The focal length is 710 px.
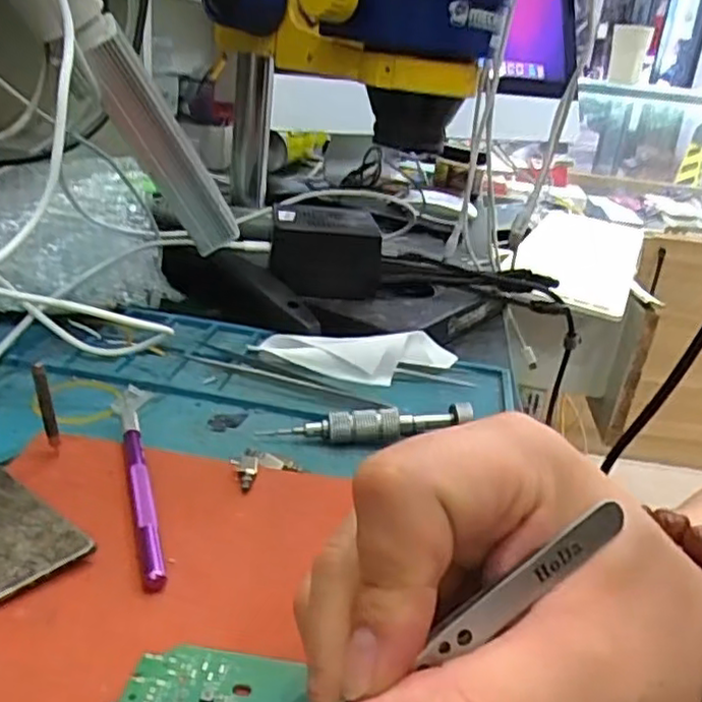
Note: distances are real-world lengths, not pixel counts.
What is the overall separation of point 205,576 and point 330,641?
0.100 m

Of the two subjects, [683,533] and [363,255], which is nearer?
[683,533]

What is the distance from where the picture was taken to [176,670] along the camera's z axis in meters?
0.212

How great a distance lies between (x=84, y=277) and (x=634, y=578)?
367mm

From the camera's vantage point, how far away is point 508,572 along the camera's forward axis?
16.6 cm

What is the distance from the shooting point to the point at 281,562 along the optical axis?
26.2 cm

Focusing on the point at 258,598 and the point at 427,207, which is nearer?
the point at 258,598

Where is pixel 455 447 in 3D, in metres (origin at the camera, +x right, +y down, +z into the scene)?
(0.024, 0.022, 0.161)

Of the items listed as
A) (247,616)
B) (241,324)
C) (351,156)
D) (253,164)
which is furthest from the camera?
(351,156)

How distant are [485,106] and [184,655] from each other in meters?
0.438

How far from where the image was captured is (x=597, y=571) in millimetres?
167

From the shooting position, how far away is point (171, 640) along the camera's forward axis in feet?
0.732

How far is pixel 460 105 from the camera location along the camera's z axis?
506 mm

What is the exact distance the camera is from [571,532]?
16.7cm

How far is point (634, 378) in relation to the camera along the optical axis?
30.71 inches

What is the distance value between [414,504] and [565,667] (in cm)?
4.7

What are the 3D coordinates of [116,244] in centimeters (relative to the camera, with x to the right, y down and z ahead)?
(-16.6, -7.5, 50.4)

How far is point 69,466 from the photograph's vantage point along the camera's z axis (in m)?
0.303

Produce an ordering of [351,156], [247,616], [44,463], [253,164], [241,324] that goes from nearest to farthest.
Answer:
[247,616], [44,463], [241,324], [253,164], [351,156]

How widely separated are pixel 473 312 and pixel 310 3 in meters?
0.256

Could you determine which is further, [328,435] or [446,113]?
[446,113]

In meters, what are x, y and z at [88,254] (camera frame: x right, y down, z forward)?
(-0.174, -0.064, 0.469)

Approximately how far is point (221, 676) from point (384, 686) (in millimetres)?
81
